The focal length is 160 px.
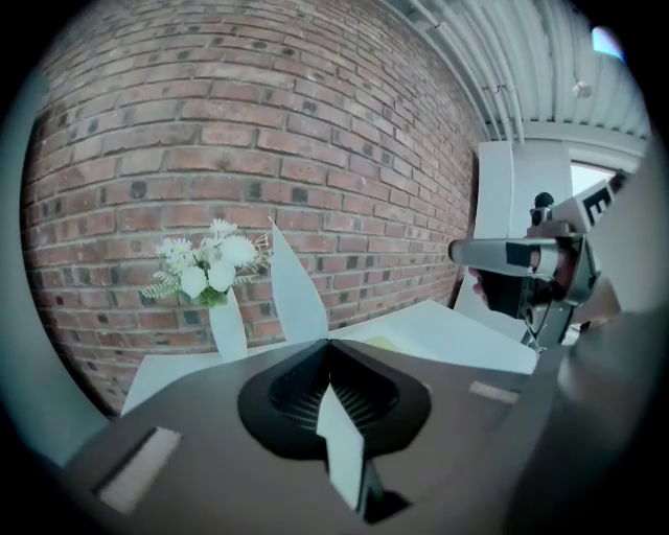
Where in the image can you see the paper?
[342,438]

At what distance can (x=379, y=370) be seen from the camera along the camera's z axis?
0.212ft

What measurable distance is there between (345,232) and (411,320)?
1.556ft

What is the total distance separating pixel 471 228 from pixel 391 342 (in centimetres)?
136.3

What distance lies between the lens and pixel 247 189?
11.56 inches

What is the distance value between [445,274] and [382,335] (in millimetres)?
833

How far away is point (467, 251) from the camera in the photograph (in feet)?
0.408

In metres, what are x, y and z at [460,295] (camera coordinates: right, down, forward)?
(1.056, 0.249, 1.084)

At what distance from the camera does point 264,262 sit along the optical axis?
1.171 ft

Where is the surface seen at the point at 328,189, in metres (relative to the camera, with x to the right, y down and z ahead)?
(-0.010, -0.198, 0.389)

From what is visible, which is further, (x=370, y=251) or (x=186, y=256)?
(x=370, y=251)

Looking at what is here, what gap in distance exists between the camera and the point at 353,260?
1.619 feet

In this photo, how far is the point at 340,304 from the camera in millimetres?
514

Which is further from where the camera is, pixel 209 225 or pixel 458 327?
pixel 458 327

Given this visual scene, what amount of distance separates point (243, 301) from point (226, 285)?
0.601 feet

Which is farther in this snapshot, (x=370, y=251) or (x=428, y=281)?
(x=428, y=281)

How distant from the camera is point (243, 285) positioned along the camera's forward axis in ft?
1.123

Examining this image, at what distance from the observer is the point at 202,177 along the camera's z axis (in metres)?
0.239
